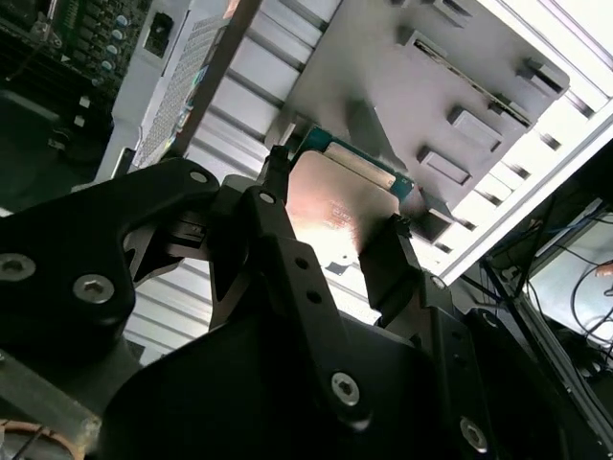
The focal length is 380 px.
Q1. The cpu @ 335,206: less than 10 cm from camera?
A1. nope

